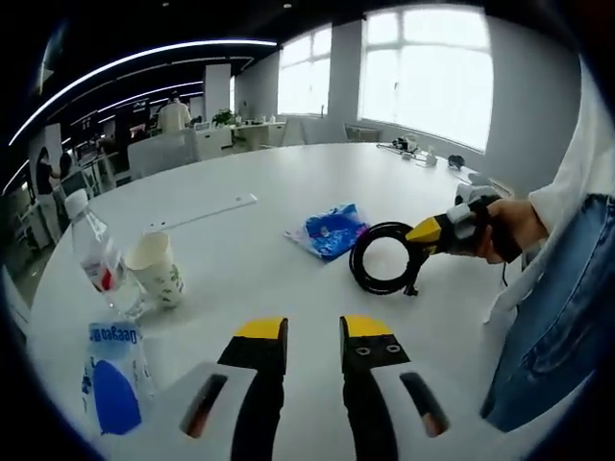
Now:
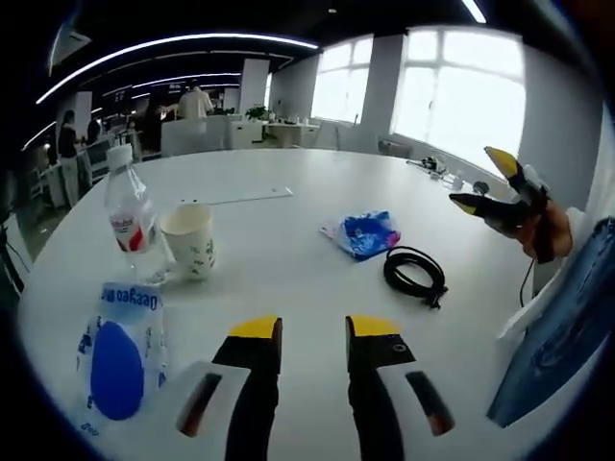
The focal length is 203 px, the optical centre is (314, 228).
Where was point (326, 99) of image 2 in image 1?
[290, 94]
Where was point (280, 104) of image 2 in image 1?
[246, 105]
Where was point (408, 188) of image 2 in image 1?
[379, 173]
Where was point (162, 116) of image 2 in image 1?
[132, 136]
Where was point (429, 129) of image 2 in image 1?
[396, 110]
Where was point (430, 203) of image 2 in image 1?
[403, 184]
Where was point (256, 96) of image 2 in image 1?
[220, 101]
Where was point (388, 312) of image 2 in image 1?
[361, 313]
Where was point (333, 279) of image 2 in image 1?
[301, 286]
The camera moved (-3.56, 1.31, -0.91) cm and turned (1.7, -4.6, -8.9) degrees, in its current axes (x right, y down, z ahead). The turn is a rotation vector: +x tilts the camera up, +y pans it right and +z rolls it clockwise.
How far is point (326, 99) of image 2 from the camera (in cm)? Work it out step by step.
Same point in image 1: (290, 94)
Lens distortion: too large to triangulate
Depth ~ 358.0 cm
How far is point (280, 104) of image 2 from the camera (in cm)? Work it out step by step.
Same point in image 1: (246, 105)
Lens distortion: too large to triangulate
Depth ~ 522.3 cm
